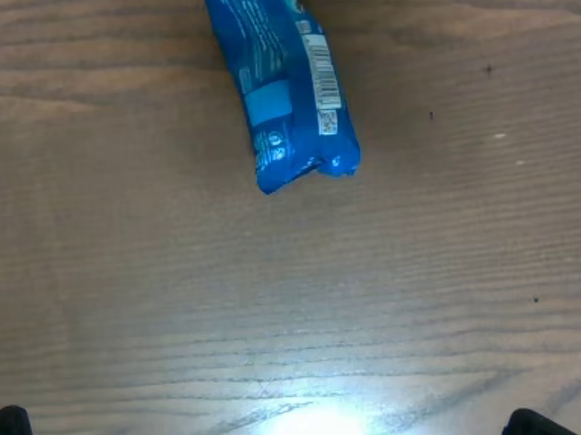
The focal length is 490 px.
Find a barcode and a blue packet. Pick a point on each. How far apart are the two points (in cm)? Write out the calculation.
Barcode: at (316, 50), depth ≈ 23.2 cm
Blue packet: at (270, 35), depth ≈ 23.2 cm
Difference in the image plane ≈ 2.3 cm
Depth difference = 23.2 - 23.2 = 0.0 cm
Distance = √(difference in the image plane² + depth difference²) = √(2.3² + 0.0²) = 2.3 cm
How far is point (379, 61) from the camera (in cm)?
26.3
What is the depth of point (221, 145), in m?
0.270
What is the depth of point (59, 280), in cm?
27.9
